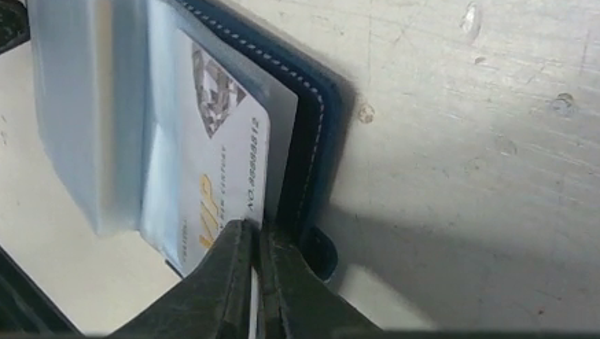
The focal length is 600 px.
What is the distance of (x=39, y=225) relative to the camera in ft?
1.108

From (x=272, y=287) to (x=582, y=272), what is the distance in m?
0.056

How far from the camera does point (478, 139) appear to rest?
11.5cm

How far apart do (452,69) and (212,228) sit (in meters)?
0.082

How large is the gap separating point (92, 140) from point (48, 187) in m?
0.125

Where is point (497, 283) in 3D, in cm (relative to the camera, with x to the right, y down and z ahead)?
(4.0, 2.3, 12.3)

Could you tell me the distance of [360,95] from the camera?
0.432 feet

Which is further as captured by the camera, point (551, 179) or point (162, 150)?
point (162, 150)

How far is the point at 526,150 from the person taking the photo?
0.109 meters

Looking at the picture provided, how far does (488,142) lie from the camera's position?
4.46 inches

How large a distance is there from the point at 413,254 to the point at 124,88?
0.339 ft

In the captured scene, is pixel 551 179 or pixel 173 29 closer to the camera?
pixel 551 179

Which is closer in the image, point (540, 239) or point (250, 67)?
point (540, 239)

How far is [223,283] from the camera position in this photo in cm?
9.9

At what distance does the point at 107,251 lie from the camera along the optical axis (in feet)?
0.889

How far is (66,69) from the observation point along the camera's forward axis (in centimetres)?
19.8

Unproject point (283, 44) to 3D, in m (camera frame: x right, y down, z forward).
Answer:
(-0.004, -0.030, 0.144)

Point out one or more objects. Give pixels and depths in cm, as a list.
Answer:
- pockets (78, 67): 18.7 cm
- card (231, 157): 14.5 cm
- navy cover (319, 128): 13.4 cm
